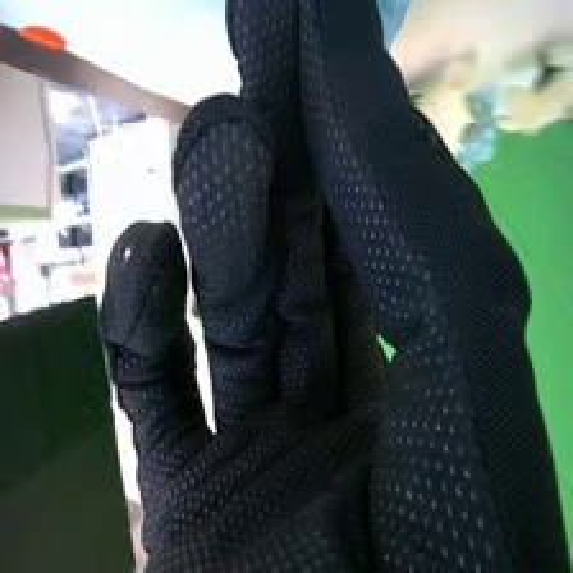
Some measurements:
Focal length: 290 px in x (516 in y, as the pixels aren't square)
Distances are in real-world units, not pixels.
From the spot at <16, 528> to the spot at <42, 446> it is 6.5 cm.
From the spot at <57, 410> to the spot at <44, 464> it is 4.9 cm.
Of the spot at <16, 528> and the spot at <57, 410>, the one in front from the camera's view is the spot at <16, 528>.
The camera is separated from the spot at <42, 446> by 43.0 cm.
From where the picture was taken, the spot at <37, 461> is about 42.0 cm away.
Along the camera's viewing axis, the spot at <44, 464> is 43.2 cm out.
